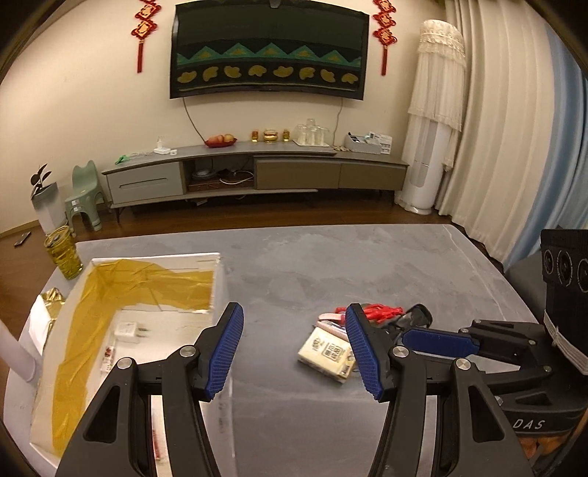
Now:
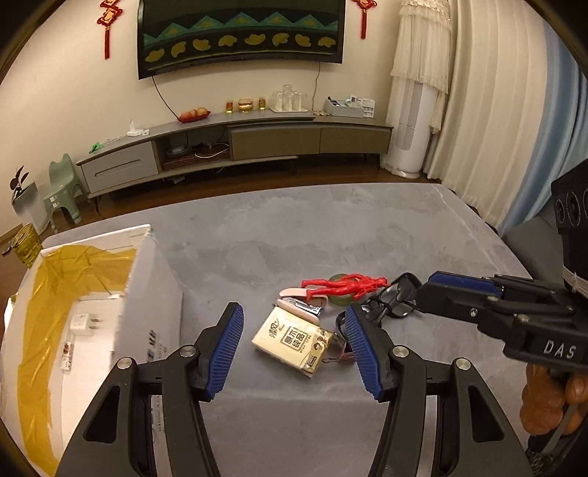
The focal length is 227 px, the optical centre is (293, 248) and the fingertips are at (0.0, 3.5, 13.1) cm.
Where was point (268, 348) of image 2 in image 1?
[312, 359]
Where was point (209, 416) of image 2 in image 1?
[257, 415]
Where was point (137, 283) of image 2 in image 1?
[216, 304]
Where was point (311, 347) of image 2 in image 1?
[345, 358]
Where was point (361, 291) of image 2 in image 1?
[382, 317]
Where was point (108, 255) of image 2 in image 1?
[169, 274]
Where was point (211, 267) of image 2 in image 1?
[255, 292]
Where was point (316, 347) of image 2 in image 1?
[349, 359]
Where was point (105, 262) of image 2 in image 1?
[164, 279]
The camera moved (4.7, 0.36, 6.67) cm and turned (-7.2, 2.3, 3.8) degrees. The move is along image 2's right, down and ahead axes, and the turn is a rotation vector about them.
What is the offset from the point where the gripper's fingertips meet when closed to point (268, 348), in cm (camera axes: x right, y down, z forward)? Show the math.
Same point in image 1: (312, 359)
Lens distortion: too large to triangulate
Depth by eye ≈ 21.4 cm
Right of the camera ≈ -2.6 cm
Down from the camera ≈ 10.3 cm
From the fingertips = (right, down, depth) − fingertips = (-2.6, 10.3, 21.4) − (0.0, 3.5, 13.1) = (-2.6, 6.8, 8.3) cm
Between the fingers? no
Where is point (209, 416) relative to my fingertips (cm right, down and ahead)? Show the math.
Same point in image 1: (257, 415)
Lens distortion: too large to triangulate
Depth by eye ≈ 17.4 cm
Right of the camera ≈ -8.7 cm
Down from the camera ≈ 17.5 cm
From the fingertips = (right, down, depth) − fingertips = (-8.7, 17.5, 17.4) − (0.0, 3.5, 13.1) = (-8.7, 14.0, 4.3) cm
Between the fingers? no
